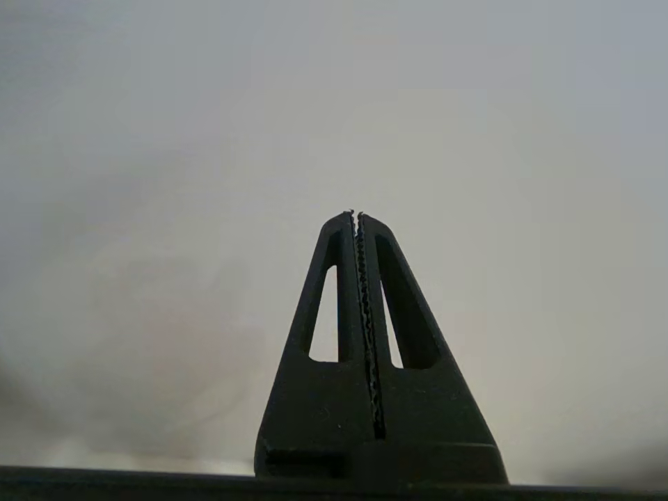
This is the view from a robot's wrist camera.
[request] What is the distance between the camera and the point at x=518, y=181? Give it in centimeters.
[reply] Approx. 23.4 centimeters
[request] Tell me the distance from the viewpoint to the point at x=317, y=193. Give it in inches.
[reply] Approx. 9.8 inches
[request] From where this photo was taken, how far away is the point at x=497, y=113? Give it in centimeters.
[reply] Approx. 21.2 centimeters
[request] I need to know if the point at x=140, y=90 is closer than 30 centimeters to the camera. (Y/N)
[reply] Y
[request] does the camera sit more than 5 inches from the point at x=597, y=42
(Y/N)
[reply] Y
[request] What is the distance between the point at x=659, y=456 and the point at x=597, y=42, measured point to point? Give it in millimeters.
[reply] Approx. 657 millimeters
